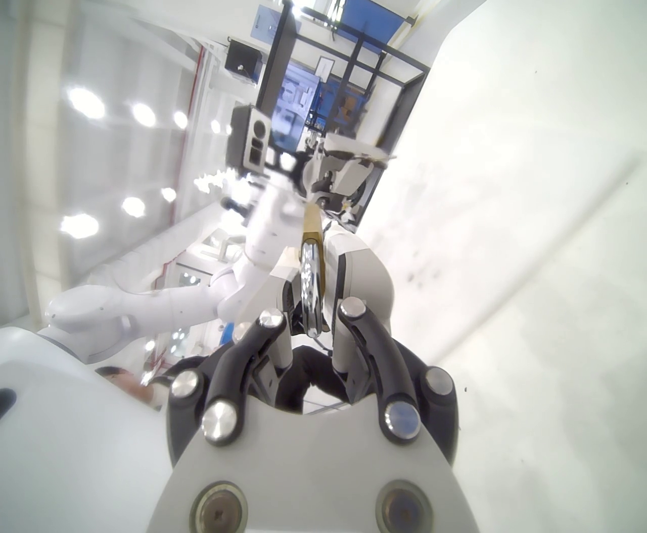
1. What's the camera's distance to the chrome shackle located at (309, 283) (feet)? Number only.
0.4
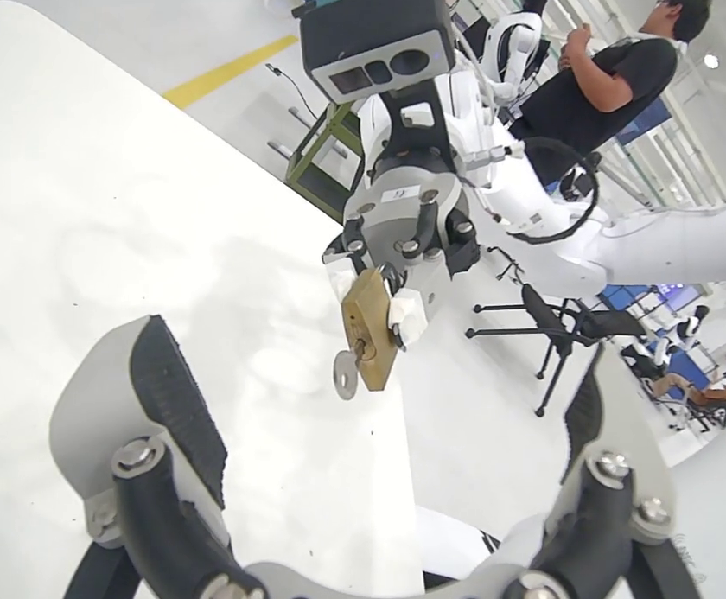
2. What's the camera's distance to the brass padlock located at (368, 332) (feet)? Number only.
0.5
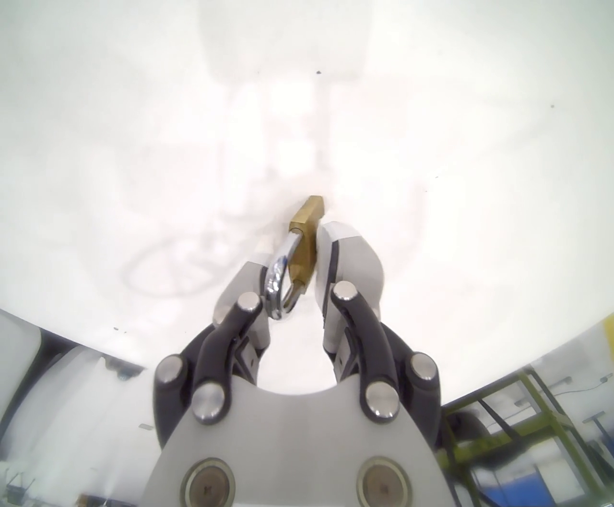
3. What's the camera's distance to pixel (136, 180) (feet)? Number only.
0.4
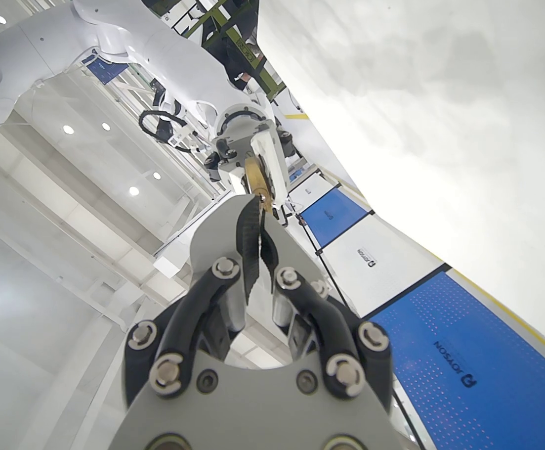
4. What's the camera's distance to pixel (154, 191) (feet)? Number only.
16.3
